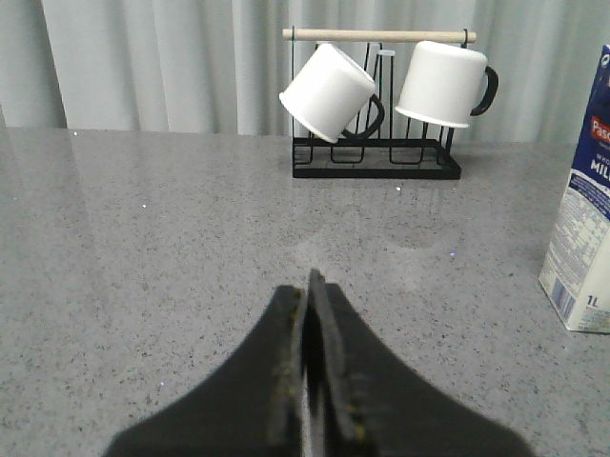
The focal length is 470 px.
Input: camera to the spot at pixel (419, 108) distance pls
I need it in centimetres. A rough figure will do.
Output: ~56 centimetres
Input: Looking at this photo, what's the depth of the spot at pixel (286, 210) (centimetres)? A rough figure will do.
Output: ~54 centimetres
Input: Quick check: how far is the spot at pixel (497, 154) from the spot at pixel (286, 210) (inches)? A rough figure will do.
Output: ~15 inches
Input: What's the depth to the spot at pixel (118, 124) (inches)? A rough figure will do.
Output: ~31 inches
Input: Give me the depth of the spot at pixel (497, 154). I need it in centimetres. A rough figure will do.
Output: ~72 centimetres
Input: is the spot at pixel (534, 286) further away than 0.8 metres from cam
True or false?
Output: false
